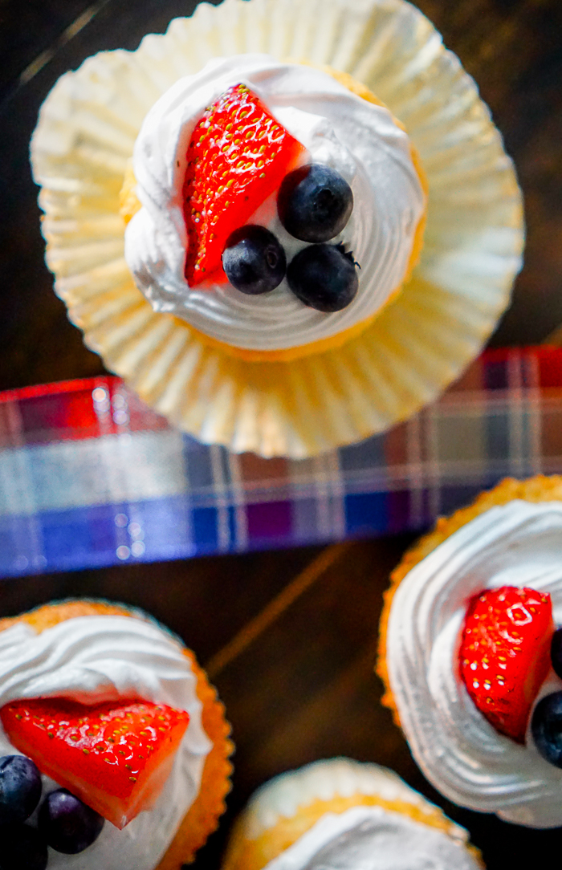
what depth is the angel food cupcake at (270,206) at
Options: 47.1 centimeters | 23.4 centimeters

23.4 centimeters

The surface at (494,182) and the red strawberry wedge at (230,175): which one is nearer to the camera?
Options: the surface at (494,182) | the red strawberry wedge at (230,175)

the red strawberry wedge at (230,175)

Camera distance of the swirled white frosting at (326,143)?
Options: 66.2 centimeters | 39.4 centimeters | 23.5 centimeters | 111.3 centimeters

23.5 centimeters

does the surface at (278,38) sit further than 41 centimeters away from the lens
Options: No | Yes

No

